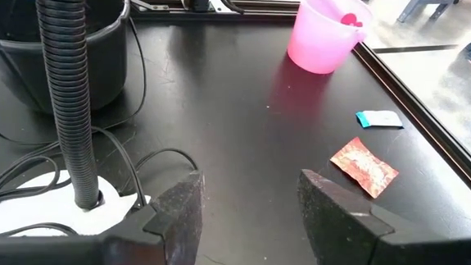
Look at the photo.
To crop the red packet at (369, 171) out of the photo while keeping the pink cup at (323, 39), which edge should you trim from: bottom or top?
bottom
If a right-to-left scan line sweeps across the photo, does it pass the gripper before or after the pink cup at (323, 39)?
after
